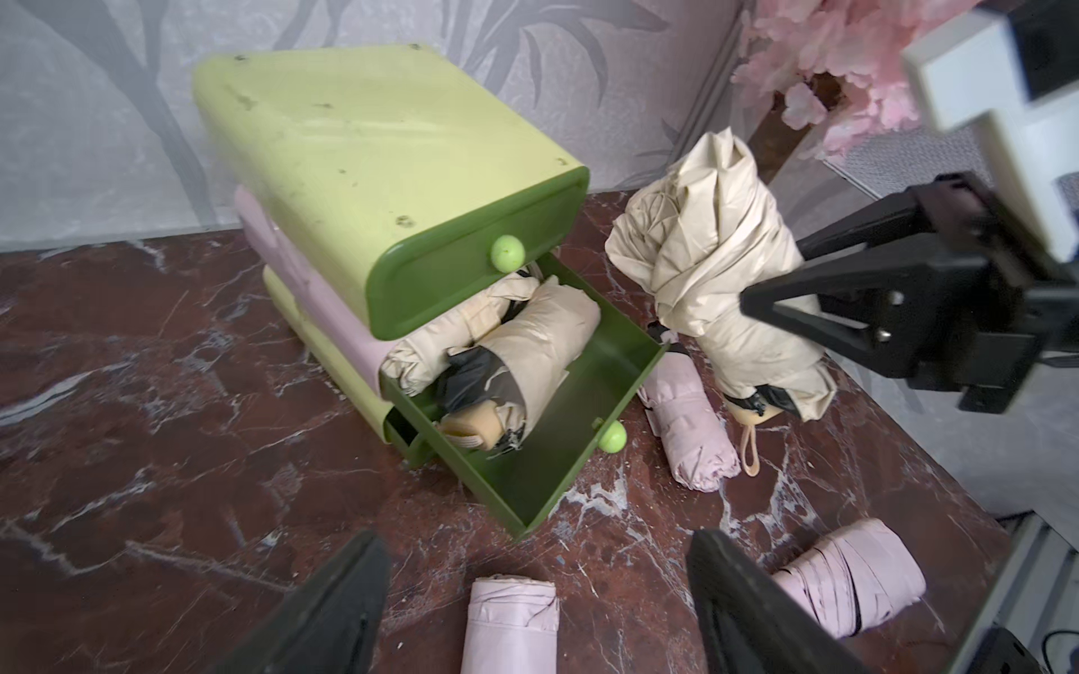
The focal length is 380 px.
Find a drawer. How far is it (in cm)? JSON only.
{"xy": [388, 162], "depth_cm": 22.3}
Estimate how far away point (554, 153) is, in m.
0.286
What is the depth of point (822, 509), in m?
0.423
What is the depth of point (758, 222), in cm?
18.4
